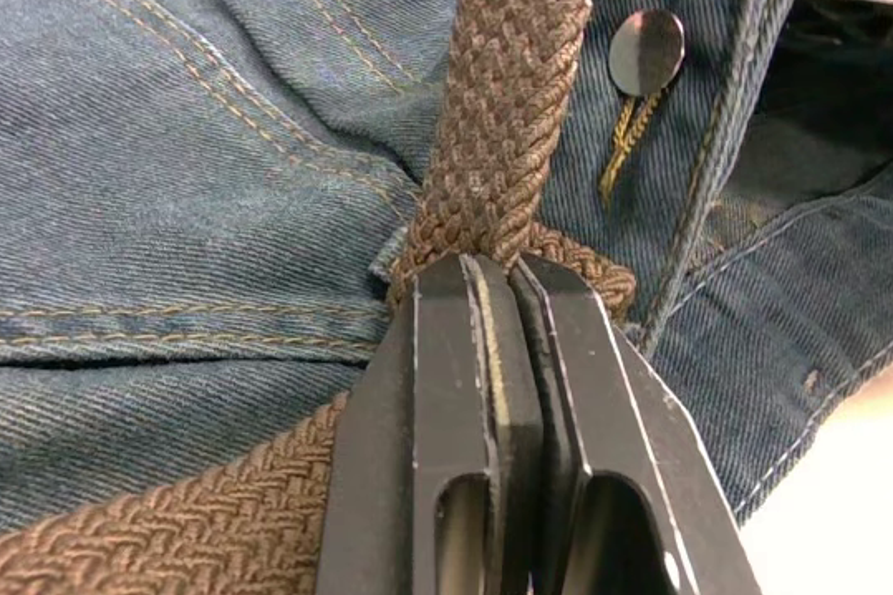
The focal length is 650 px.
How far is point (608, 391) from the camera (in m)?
0.063
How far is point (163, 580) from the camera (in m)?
0.062
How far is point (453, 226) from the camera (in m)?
0.097
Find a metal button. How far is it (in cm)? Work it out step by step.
Position in the image: (650, 40)
Edge pixels: (646, 10), (646, 95)
Span in pixels = 95 − 10 = 85 px
True span ≈ 1.4 cm
Depth = focal length × true span / span in pixels = 650 × 1.4 / 85 = 10.7 cm
